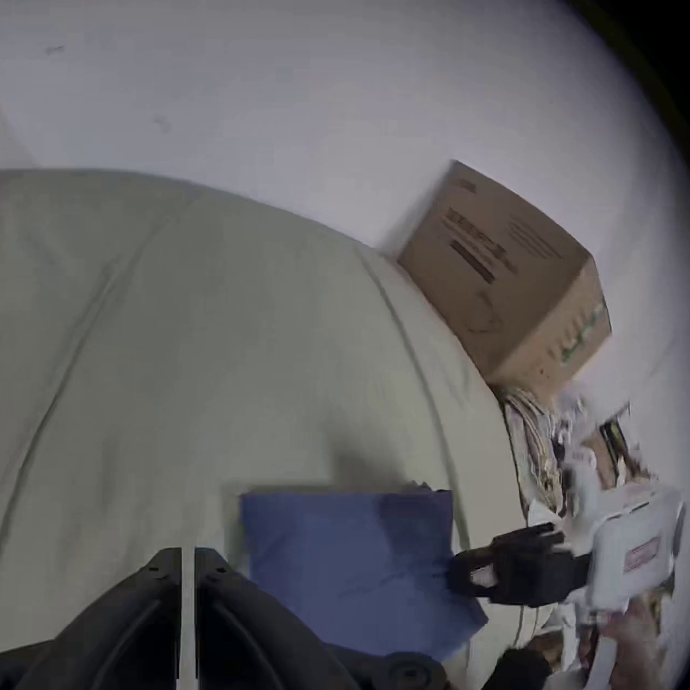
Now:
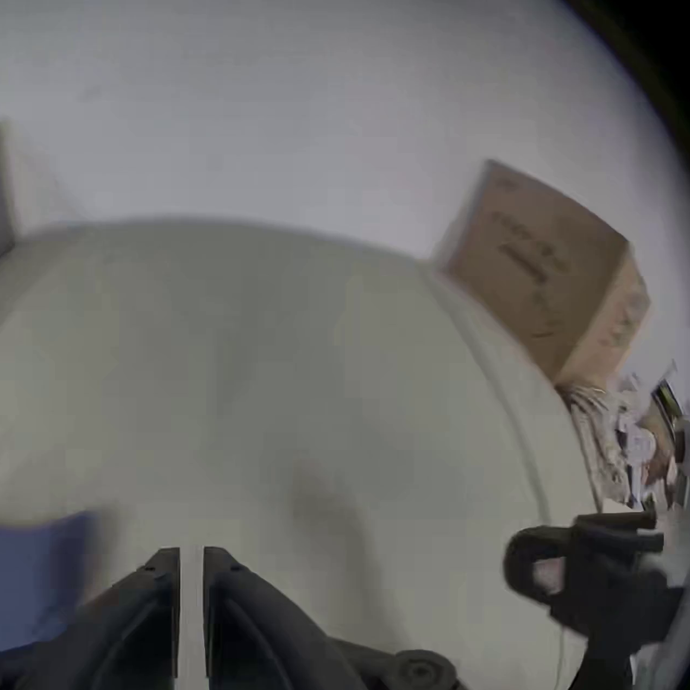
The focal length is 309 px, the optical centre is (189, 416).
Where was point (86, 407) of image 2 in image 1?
out of view
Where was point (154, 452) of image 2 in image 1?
[15, 355]
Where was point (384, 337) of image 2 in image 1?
[297, 292]
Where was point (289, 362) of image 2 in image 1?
[178, 294]
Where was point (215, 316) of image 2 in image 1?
[119, 250]
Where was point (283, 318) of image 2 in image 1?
[189, 259]
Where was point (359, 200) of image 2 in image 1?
[311, 176]
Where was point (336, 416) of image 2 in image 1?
[213, 346]
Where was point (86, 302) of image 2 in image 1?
[3, 231]
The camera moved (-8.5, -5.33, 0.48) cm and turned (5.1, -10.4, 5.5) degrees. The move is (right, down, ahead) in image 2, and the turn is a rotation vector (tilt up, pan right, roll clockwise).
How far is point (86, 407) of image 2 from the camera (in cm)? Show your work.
Same point in image 1: out of view, so can't triangulate
Depth by eye ≈ 31.0 cm
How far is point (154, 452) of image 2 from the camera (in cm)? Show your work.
Same point in image 1: (15, 355)
Lens distortion: too large to triangulate
Depth by eye ≈ 28.0 cm
